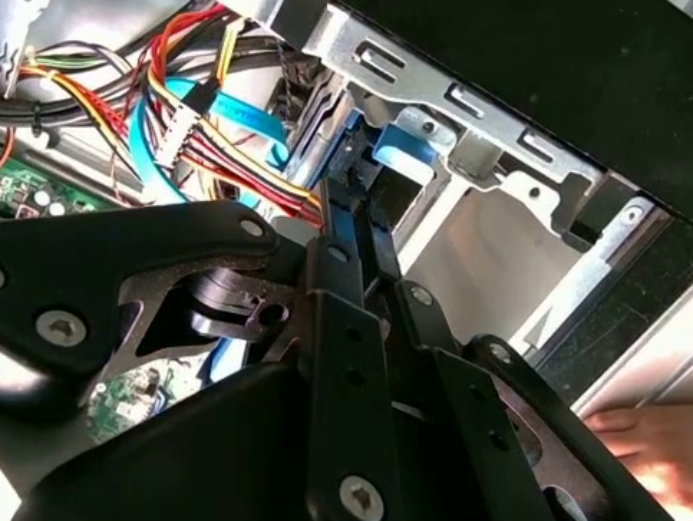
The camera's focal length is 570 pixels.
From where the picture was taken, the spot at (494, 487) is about 8 centimeters away.
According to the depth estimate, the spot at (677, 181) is 14 centimeters from the camera.
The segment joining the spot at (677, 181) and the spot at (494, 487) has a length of 10 centimeters.
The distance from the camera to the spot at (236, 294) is 11 centimeters.
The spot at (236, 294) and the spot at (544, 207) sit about 10 centimeters from each other.
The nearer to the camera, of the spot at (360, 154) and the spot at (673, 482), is the spot at (360, 154).
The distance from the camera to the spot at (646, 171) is 14 centimeters.
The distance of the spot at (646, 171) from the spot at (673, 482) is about 31 centimeters.
